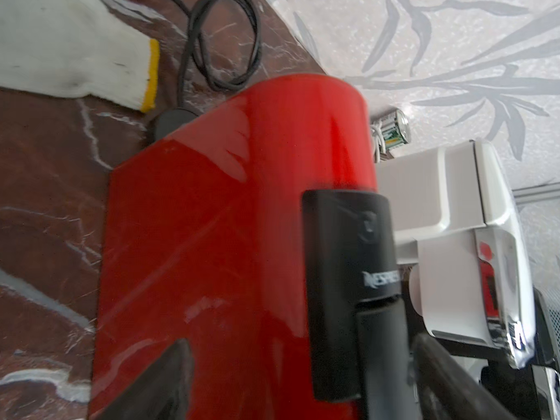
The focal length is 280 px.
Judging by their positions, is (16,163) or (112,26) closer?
(16,163)

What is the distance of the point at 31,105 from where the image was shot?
20.7cm

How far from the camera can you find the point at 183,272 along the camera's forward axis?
0.491 ft

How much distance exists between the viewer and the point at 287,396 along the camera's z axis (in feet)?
0.333

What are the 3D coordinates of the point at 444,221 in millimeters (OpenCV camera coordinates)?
(157, 10, 251)

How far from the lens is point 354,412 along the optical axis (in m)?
0.096

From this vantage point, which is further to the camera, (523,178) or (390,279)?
(523,178)

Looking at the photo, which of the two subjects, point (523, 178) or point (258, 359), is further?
point (523, 178)

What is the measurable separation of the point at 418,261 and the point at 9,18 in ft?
1.229

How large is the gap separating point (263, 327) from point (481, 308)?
212 mm

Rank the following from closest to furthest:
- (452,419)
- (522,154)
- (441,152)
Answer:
(452,419)
(441,152)
(522,154)

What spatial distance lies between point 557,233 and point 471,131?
0.382m

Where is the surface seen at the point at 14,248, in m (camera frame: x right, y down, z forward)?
(-0.168, 0.022, 0.193)

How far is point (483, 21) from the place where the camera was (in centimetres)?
40.6

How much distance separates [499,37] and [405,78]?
0.519ft

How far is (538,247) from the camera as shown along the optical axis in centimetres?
70.8

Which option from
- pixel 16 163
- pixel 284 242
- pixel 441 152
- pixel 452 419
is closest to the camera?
pixel 452 419

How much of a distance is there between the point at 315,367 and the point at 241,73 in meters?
0.341

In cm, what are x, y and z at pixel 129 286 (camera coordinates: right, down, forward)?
(-9.7, 4.6, 19.0)

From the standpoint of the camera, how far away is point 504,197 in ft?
0.754

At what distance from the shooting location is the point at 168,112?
25.5 cm

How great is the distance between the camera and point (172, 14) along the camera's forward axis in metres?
0.295

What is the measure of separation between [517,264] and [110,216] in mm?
323
